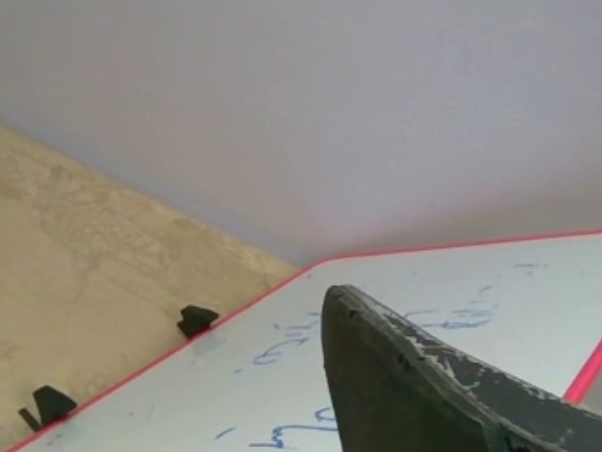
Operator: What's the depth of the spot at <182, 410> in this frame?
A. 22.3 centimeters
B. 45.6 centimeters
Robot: B
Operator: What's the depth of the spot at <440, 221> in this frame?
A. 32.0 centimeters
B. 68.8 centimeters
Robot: B
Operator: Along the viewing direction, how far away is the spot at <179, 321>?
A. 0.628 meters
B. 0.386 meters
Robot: A
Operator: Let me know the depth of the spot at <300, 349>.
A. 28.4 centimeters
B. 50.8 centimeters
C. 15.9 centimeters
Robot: B
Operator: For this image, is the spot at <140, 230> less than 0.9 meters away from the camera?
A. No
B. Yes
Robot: B
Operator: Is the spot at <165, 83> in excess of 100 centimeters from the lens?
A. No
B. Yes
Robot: A
